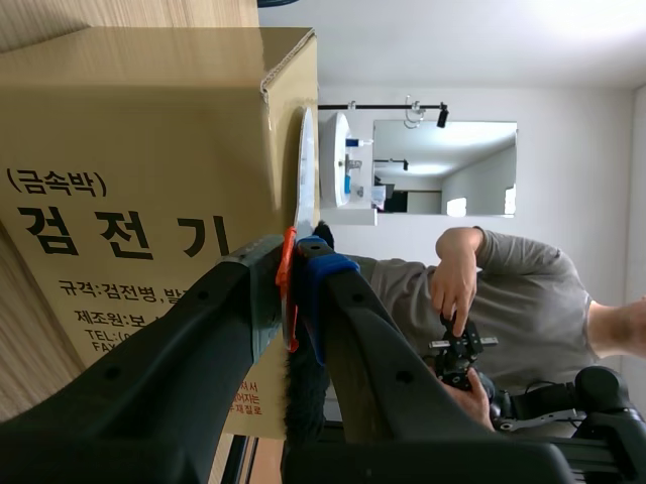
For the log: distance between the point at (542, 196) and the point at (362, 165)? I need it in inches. 41.8 in
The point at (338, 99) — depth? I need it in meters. 2.382 m
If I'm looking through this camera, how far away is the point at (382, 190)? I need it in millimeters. 2456 mm
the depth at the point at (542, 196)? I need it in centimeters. 227.4 cm
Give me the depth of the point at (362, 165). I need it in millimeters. 2421 mm
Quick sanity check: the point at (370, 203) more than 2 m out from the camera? yes
